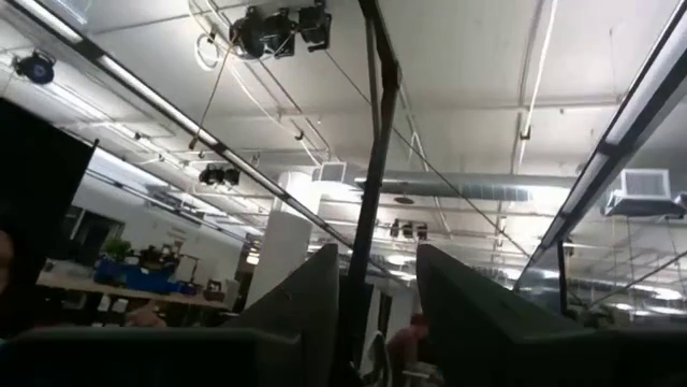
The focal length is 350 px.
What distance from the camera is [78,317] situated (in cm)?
300.0

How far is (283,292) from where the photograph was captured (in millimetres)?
71

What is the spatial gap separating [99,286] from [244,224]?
7.026ft

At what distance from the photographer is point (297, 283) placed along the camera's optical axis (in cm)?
7.6

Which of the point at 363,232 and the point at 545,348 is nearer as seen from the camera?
the point at 545,348

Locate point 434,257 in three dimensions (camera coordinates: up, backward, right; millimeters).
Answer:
(-16, -92, 24)

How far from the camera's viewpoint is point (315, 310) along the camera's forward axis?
2.58 inches

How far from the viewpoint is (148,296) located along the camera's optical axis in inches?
113.72

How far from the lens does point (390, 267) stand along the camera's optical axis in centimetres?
426.3

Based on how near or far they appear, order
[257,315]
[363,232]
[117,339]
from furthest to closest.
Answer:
1. [363,232]
2. [257,315]
3. [117,339]

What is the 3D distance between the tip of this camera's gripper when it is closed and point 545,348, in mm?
64

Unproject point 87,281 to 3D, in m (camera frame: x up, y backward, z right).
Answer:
(-0.634, -2.555, -1.904)

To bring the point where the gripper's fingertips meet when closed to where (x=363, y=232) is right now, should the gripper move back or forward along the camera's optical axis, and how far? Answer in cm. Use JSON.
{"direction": "forward", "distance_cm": 78.1}

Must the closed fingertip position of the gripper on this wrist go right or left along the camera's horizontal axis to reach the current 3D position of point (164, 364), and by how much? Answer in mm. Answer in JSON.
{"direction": "left", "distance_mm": 29}

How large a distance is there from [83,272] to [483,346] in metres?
3.277

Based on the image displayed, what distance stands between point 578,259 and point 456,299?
504.7 cm

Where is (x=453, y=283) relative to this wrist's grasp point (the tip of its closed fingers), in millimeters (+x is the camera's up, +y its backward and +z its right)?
(-1, 31, 14)

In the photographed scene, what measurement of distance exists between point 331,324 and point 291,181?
3.803 metres

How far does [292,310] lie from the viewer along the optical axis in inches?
2.52

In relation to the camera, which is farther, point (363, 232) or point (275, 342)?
point (363, 232)

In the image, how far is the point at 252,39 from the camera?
6.743 ft

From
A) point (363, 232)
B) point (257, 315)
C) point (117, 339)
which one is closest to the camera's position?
point (117, 339)

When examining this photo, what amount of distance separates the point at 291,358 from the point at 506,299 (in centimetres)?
4.4

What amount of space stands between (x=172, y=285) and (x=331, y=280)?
3.645 metres

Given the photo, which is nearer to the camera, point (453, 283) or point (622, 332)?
point (622, 332)

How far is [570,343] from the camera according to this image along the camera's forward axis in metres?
0.044

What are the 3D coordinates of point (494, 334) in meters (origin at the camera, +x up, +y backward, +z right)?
(-0.025, -0.061, 0.026)
